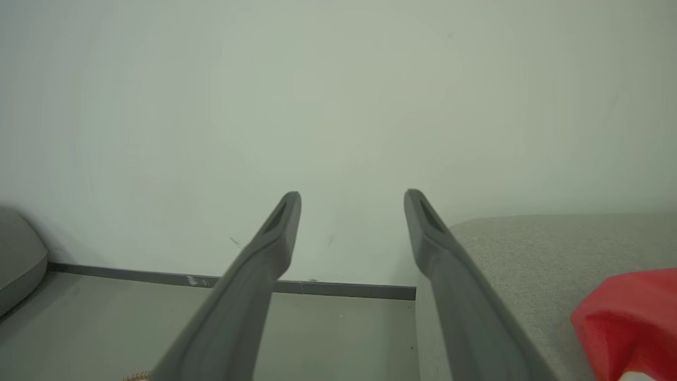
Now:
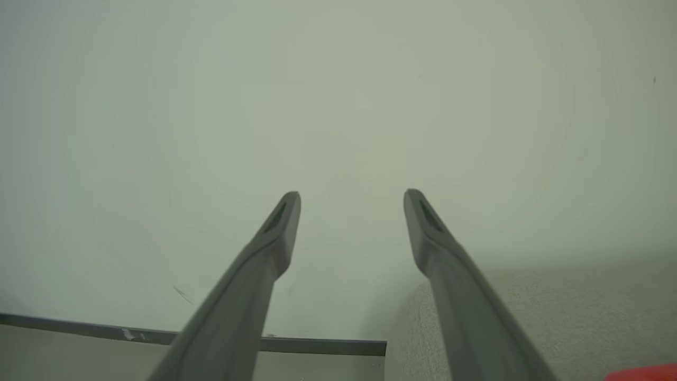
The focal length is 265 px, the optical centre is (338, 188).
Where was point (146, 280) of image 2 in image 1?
[206, 233]
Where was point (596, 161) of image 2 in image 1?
[622, 112]
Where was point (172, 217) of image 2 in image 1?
[228, 177]
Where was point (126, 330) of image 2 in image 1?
[190, 277]
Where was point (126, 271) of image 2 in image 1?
[189, 226]
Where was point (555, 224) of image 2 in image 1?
[580, 175]
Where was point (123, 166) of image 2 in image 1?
[186, 133]
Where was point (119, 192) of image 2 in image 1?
[183, 156]
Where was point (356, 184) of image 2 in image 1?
[389, 142]
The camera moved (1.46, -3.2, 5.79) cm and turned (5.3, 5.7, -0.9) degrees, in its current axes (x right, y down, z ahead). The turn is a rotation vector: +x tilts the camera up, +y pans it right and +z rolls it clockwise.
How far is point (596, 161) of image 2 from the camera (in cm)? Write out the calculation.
In image 1: (622, 112)
Lens distortion: too large to triangulate
Depth by eye ≈ 37.6 cm
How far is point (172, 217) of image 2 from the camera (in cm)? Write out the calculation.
In image 1: (228, 177)
Lens distortion: small
Corrected for the turn = (228, 177) rotated by (-5.3, -5.7, 0.9) degrees = (196, 200)
Shift in x = 196 - 172 = 24 px
Pixels from centre = 196 - 338 = -142 px
Depth = (focal length · move right - pixels from centre · move ahead) / shift = (265 · 1.46 - (-142) · 5.79) / 24 = (386.9 - (-822.18)) / 24 = 1209.08 / 24 = 50.4 cm
